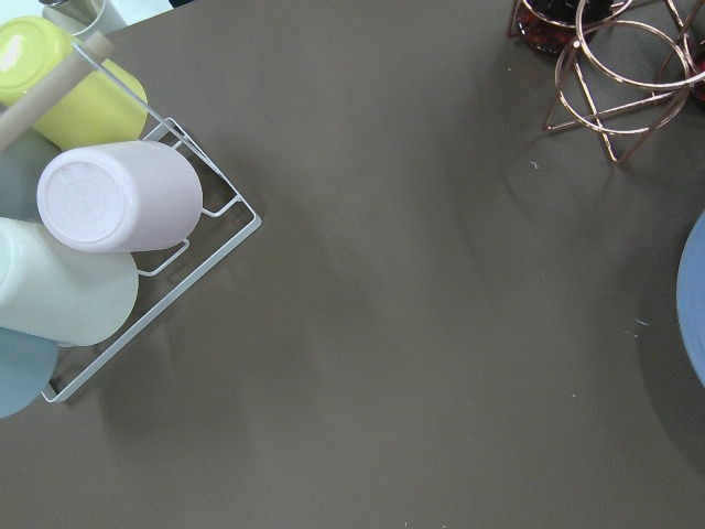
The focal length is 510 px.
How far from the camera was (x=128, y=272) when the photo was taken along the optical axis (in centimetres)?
33.5

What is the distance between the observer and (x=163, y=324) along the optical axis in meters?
0.428

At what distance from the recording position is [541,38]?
0.404 metres

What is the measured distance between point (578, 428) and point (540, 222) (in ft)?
0.502

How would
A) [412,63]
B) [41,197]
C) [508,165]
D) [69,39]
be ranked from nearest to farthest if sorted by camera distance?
[41,197], [69,39], [508,165], [412,63]

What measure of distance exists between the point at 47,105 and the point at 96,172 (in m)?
0.055

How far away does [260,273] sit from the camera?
16.66 inches

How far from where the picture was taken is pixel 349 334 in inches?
15.80

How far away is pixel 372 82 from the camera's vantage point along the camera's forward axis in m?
0.442

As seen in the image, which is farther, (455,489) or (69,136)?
(455,489)

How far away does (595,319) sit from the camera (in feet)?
1.231

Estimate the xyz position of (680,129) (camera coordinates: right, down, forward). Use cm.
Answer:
(25.2, -10.7, 39.4)

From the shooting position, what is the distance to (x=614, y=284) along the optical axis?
0.378 metres

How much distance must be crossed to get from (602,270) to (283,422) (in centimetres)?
26.7

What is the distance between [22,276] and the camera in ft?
0.899

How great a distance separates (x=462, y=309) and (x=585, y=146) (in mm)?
162

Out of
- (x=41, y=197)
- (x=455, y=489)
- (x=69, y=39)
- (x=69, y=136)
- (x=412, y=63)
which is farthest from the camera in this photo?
(x=412, y=63)

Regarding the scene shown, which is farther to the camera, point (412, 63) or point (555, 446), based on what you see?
point (412, 63)

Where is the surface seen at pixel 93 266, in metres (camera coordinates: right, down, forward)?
(-0.157, -0.001, 0.309)

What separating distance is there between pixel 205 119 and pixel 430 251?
0.235 m

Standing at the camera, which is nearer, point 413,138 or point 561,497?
point 561,497

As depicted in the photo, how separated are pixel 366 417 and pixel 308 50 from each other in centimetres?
31.9

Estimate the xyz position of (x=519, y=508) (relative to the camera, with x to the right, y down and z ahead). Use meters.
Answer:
(0.116, 0.168, 0.357)
